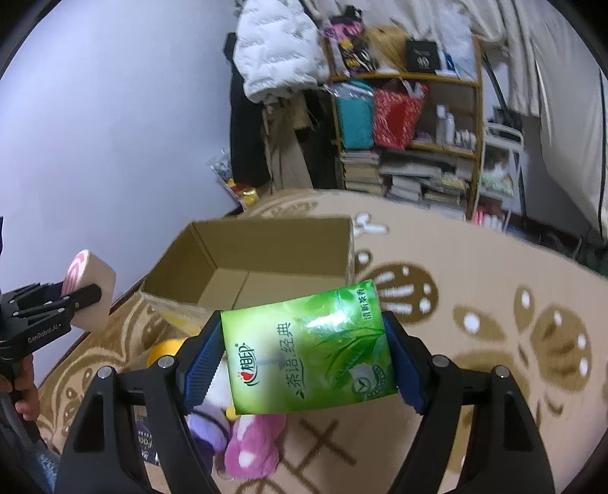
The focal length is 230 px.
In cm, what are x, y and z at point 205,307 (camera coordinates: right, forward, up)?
(-15.8, 34.6, -8.8)

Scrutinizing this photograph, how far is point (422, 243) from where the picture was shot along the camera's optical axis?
14.97 inches

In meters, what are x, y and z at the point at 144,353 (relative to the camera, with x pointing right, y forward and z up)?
(-0.260, 0.293, -0.166)

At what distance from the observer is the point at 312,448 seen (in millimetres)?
179

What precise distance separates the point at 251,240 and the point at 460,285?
320 millimetres

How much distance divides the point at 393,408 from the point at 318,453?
0.092 meters

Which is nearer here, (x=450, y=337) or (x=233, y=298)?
(x=450, y=337)

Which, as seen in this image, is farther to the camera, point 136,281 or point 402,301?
point 136,281

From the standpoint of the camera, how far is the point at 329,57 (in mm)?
784

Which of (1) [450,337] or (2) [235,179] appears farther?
(2) [235,179]

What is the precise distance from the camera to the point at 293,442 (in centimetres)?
18.6

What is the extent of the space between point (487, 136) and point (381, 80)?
513mm

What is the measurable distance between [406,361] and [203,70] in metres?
1.451

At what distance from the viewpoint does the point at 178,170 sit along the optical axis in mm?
1043

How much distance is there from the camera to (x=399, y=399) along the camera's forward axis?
0.202 m

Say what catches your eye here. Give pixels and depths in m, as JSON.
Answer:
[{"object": "purple-and-white plush", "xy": [209, 429], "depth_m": 0.159}, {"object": "green tissue pack", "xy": [308, 349], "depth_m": 0.092}, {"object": "tan patterned rug", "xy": [475, 266], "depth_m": 0.315}, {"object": "pink plush toy", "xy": [255, 445], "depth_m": 0.147}]

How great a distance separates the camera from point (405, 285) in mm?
316

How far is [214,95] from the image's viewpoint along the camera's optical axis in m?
1.023
